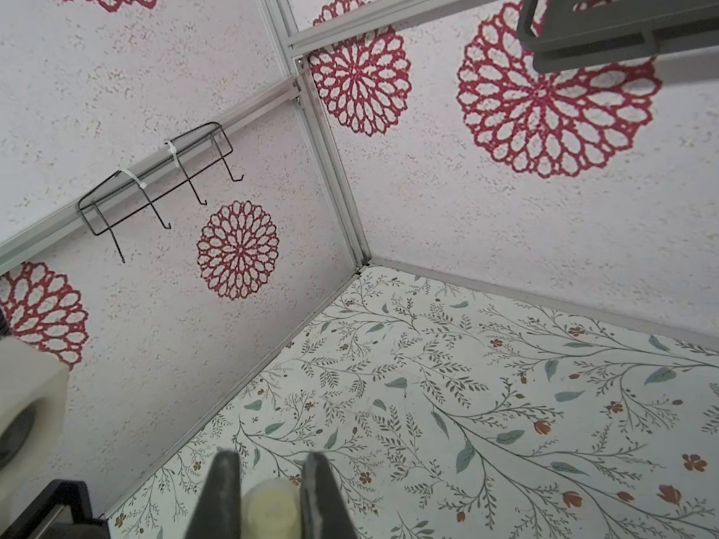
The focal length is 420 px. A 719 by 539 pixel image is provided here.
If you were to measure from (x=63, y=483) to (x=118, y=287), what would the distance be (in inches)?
19.54

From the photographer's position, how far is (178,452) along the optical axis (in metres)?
0.616

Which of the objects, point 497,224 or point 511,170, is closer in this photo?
point 511,170

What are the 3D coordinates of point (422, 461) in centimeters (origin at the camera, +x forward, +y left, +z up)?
(51.8, -6.5, -20.5)

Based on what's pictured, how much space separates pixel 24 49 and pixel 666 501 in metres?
0.817

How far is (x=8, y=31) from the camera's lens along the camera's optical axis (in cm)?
42.1

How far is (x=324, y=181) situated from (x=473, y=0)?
40.5 centimetres

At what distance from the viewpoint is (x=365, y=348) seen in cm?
68.2

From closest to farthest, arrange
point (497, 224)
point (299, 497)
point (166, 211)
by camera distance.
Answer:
point (299, 497) < point (166, 211) < point (497, 224)

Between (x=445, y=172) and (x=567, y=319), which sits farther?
(x=445, y=172)

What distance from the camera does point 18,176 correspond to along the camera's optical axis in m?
0.456

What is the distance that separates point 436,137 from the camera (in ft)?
2.142

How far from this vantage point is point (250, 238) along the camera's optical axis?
735mm

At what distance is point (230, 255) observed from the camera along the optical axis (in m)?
0.709

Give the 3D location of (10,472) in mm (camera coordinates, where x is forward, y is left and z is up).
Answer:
(95, 91, -50)

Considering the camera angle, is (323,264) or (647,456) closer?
(647,456)

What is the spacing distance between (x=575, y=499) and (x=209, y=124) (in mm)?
618

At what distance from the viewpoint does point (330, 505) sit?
74 millimetres

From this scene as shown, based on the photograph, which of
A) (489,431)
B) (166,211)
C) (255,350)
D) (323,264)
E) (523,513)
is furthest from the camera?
(323,264)

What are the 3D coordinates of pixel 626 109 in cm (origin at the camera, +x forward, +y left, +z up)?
(49.5, -27.1, 16.0)

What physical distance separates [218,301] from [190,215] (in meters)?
0.156

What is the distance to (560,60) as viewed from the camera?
0.401m

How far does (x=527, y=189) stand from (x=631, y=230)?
0.394 ft
